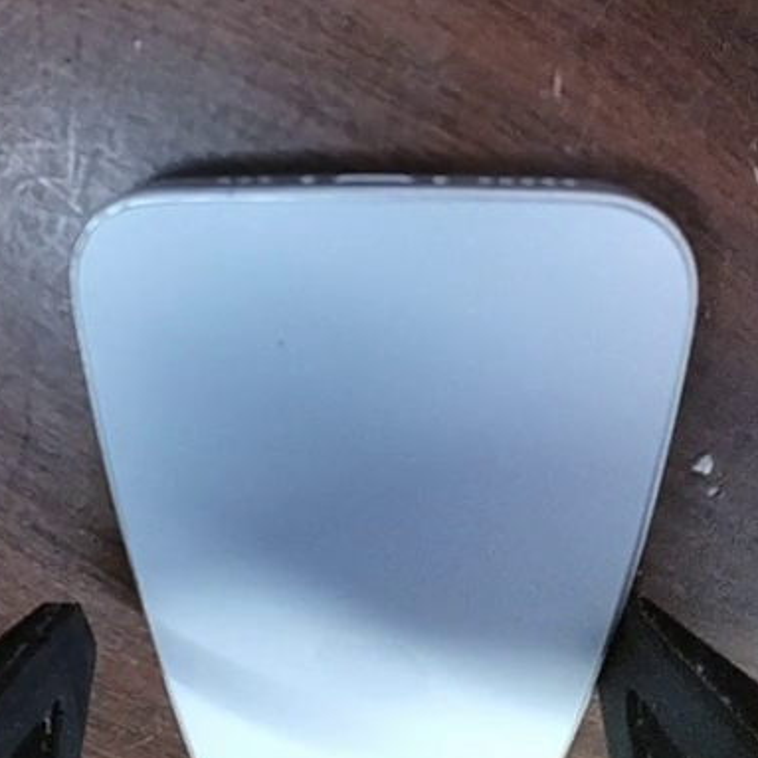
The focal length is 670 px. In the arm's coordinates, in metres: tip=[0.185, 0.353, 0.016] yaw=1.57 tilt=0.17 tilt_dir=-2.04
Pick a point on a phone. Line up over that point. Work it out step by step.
Phone: pixel (384, 394)
Going straight down, the gripper lands at: (340, 651)
Gap right in the picture ≈ 0.006 m
Gap up in the picture ≈ 0.047 m
Picture right, in the arm's axes = (cos(yaw), sin(yaw)) = (cos(1.57), sin(1.57)) = (0.001, 1.000)
Picture up, in the arm's axes = (-sin(yaw), cos(yaw)) = (-1.000, 0.001)
Move = gap right * picture right + gap up * picture up = 0.006 * (0.001, 1.000) + 0.047 * (-1.000, 0.001) = (-0.047, 0.006) m
Target = tip + move = (0.185, 0.353) + (-0.047, 0.006) = (0.138, 0.359) m
Length of the move = sqrt((-0.047)^2 + 0.006^2) = 0.047 m
Lined up before the move (within 0.02 m)? 0.047 >= 0.02, so no
